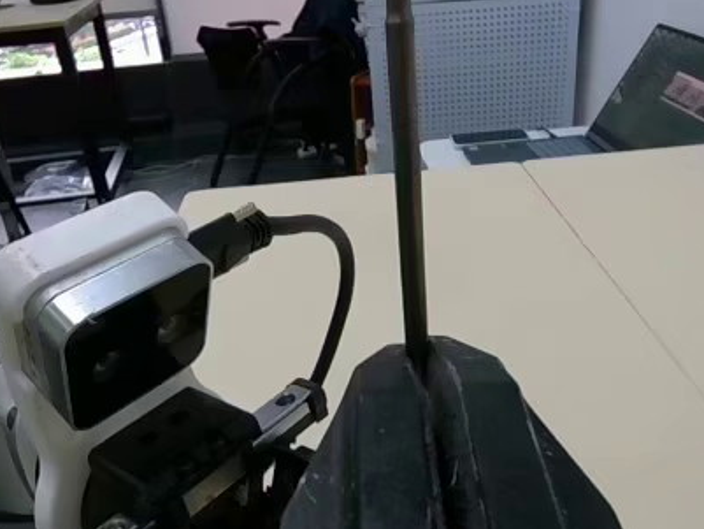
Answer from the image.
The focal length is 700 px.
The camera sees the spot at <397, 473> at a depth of 6.5 centimeters.
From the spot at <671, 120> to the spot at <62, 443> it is 98.1 centimeters.
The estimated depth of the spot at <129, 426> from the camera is 18.8 centimeters.
